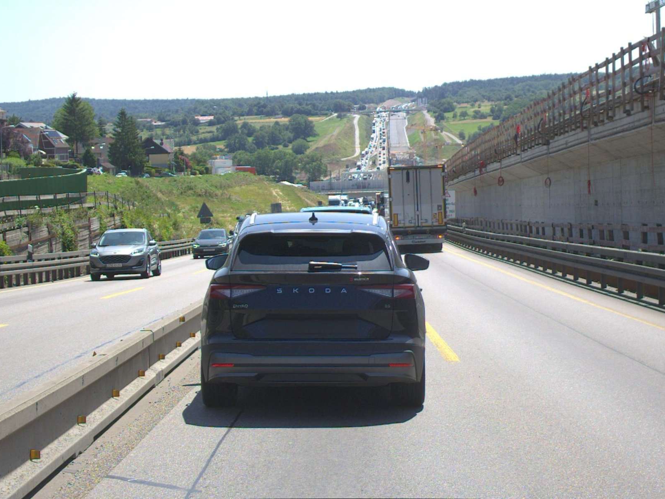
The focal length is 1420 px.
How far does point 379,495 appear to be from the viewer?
7.97m

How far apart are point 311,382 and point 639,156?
121ft

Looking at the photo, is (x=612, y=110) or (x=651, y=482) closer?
(x=651, y=482)

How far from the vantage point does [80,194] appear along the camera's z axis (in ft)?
191

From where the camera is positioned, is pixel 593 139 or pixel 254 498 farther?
pixel 593 139

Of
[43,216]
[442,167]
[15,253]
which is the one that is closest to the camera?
[15,253]

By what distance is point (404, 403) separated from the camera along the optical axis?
36.9 ft

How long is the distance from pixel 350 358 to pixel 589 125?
3942cm

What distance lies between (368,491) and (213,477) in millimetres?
1078

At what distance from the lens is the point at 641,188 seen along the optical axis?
45855 mm

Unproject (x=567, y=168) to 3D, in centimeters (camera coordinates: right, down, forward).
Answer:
(1032, -356, 6251)

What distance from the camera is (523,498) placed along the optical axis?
7.92 m

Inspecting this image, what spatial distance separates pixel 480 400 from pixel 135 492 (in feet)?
15.5

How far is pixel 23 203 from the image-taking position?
1851 inches

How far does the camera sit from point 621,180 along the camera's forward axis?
161ft

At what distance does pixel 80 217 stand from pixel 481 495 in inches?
1893

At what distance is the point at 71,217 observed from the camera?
52.9m

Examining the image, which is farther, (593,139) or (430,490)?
(593,139)

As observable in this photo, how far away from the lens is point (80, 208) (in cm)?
5686

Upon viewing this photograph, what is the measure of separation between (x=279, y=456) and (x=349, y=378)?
140 centimetres

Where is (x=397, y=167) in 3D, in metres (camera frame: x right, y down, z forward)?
(2.98, -3.69, 64.59)

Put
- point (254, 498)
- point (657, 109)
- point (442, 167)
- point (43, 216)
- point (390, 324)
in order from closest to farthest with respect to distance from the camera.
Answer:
point (254, 498)
point (390, 324)
point (657, 109)
point (43, 216)
point (442, 167)

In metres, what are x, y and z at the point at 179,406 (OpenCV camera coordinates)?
(-1.27, 1.30, 11.85)
